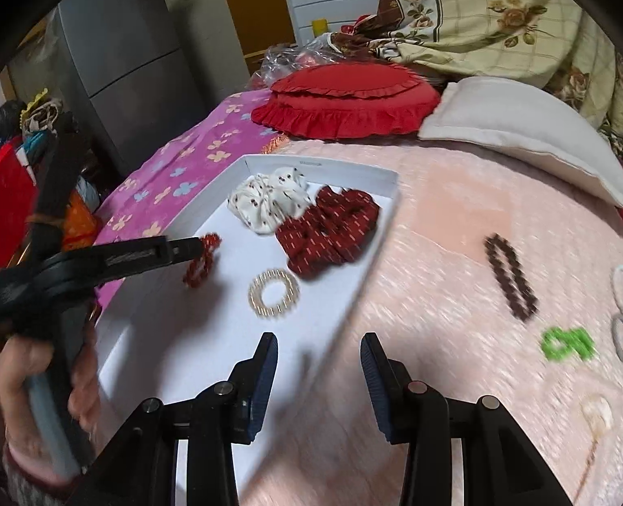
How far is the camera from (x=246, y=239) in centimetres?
24.3

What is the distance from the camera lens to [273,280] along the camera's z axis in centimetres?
20.3

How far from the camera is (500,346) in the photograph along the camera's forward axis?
137 millimetres

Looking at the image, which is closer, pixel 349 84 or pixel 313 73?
pixel 349 84

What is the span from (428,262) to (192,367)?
211mm

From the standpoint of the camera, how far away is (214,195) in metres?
0.286

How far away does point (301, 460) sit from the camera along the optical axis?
118mm

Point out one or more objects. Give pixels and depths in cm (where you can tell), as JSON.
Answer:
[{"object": "clear coil hair tie", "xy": [274, 293]}, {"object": "dark red dotted scrunchie", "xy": [329, 228], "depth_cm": 19.2}, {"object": "pink quilted cover", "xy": [454, 215], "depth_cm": 22.2}, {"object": "green clip", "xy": [567, 344]}, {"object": "white tray", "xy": [353, 176], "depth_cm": 25.6}, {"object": "white pillow", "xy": [516, 117]}]

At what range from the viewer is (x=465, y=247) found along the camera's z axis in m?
0.196

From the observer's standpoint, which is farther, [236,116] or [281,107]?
[236,116]

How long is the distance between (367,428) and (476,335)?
0.102m

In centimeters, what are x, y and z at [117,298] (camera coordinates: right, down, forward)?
(-19.9, 4.1, 19.8)

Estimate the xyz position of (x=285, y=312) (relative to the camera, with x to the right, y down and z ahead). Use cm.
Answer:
(-2.0, 4.4, 18.3)

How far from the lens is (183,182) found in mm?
380

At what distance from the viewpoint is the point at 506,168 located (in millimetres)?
261

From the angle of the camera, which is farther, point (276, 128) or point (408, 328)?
point (276, 128)

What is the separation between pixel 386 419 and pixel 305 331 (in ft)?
0.366

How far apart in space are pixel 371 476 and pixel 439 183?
28.5cm
